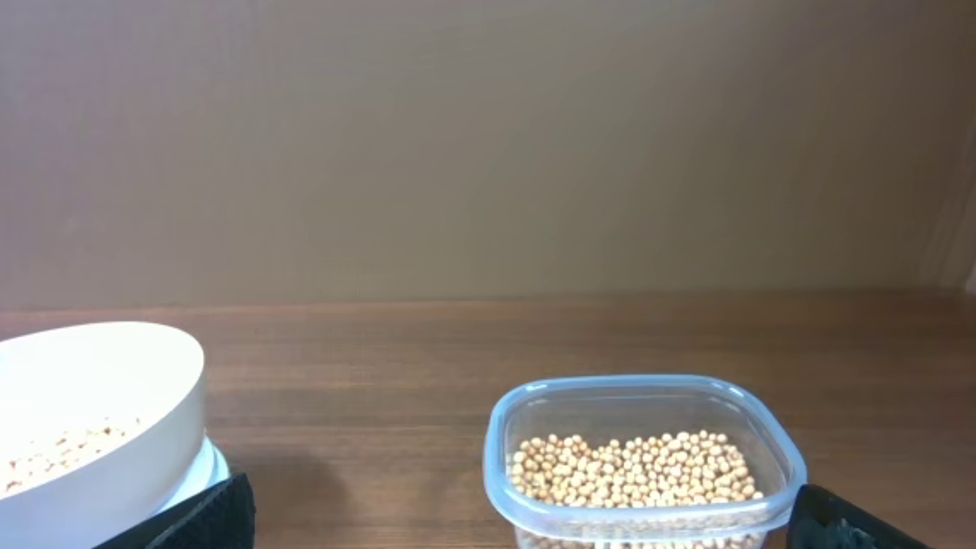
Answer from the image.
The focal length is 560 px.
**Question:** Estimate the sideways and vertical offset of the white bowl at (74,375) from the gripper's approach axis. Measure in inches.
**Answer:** Move the gripper 11.3 in left and 4.5 in down.

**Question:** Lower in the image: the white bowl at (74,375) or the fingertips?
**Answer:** The fingertips are lower in the image.

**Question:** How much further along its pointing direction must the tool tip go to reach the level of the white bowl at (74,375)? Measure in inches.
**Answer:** Looks like 8.9 in.

